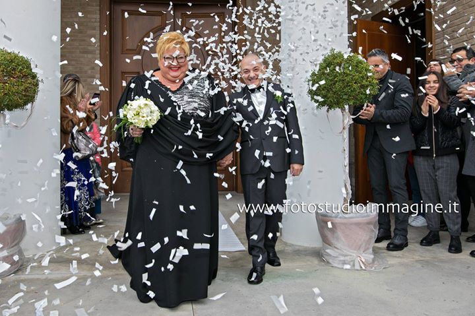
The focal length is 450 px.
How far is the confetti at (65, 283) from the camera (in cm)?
369.1
